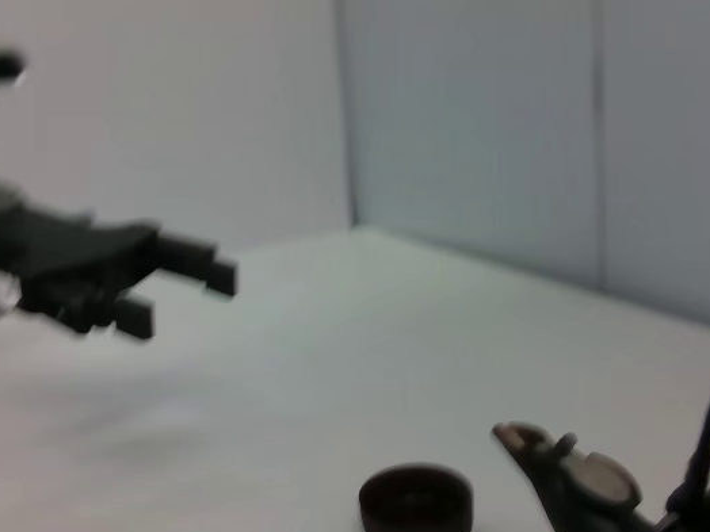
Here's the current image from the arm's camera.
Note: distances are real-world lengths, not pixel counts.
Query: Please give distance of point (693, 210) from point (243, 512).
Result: Just about 40.9 cm.
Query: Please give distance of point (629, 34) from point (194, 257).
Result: Just about 38.6 cm.
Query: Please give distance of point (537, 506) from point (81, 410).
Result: Just about 29.8 cm.
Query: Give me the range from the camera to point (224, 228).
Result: I'd estimate 92.8 cm.
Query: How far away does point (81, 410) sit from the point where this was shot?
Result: 53.2 cm or so.
